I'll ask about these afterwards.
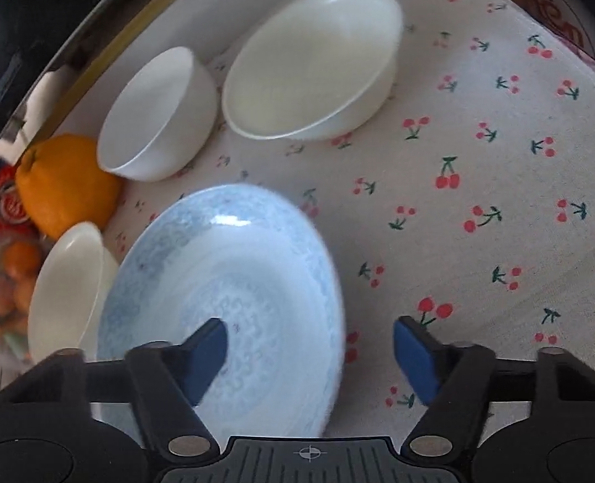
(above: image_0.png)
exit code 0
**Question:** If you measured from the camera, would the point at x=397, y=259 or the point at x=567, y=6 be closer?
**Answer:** the point at x=397, y=259

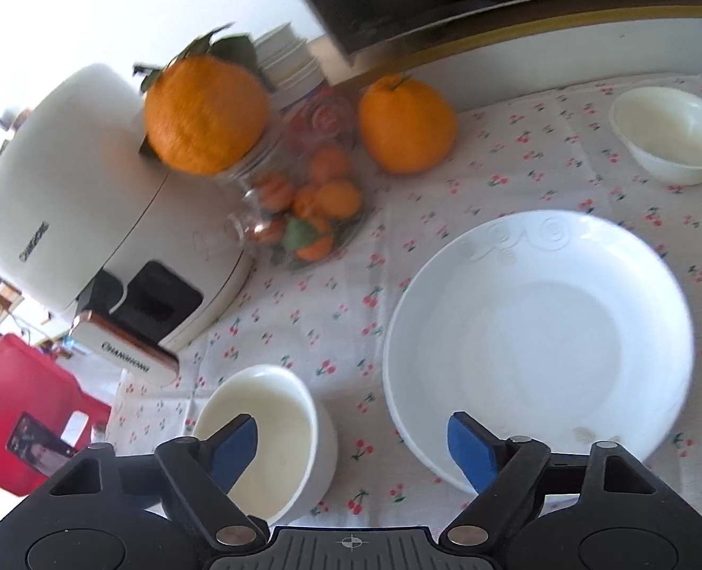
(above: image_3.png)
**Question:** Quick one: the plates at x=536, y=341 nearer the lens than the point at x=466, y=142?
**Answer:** yes

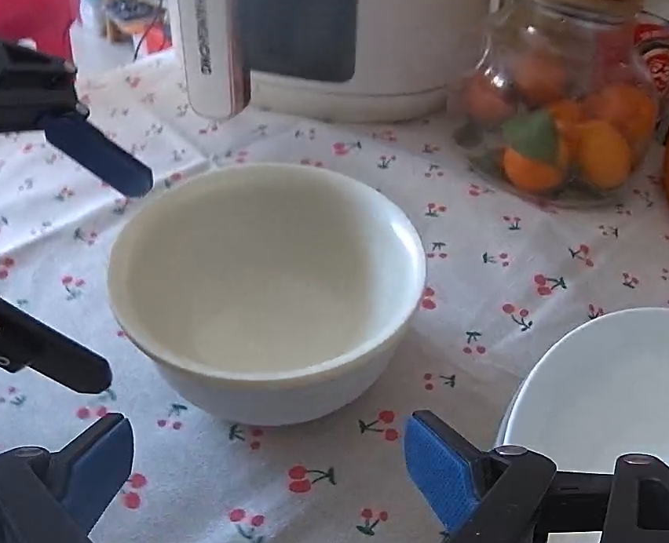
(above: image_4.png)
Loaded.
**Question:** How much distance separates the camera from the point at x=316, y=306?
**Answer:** 24.7 centimetres

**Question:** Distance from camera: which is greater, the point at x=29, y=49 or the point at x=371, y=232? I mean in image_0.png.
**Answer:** the point at x=29, y=49

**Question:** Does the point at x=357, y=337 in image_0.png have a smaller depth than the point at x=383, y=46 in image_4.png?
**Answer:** yes

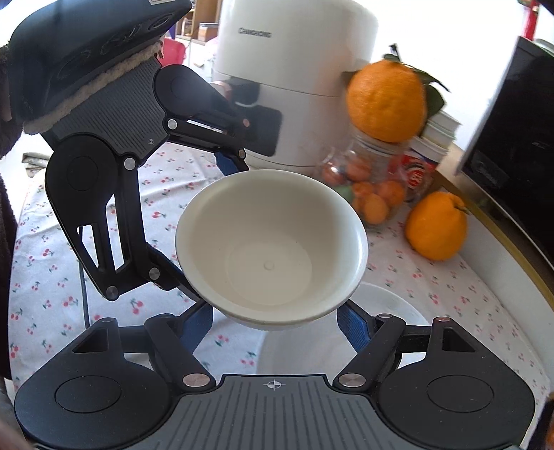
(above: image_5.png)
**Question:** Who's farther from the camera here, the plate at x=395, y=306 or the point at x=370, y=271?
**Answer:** the point at x=370, y=271

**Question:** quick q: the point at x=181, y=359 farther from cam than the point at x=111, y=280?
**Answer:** no

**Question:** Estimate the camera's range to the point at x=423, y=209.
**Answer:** 32.8 centimetres

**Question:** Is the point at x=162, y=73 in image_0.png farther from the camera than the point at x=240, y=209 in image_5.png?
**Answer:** yes

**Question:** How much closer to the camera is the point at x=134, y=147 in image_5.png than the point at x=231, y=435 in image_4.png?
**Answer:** 9.2 centimetres

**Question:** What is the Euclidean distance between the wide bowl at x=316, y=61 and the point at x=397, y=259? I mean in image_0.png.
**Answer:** 14.6 centimetres

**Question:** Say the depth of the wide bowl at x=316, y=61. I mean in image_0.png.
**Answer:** 25.2 centimetres

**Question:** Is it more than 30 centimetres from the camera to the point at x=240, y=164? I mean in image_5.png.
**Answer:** no

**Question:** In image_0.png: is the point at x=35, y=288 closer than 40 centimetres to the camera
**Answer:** yes

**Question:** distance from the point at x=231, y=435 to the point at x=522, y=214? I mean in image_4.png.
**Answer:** 20.4 centimetres

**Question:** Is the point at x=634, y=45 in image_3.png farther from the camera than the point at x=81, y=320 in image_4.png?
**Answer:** yes

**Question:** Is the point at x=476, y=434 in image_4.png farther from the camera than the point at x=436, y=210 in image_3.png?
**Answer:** no

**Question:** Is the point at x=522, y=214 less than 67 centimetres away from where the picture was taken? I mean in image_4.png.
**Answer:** yes

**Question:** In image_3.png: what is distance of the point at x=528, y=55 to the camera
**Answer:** 35.0 centimetres

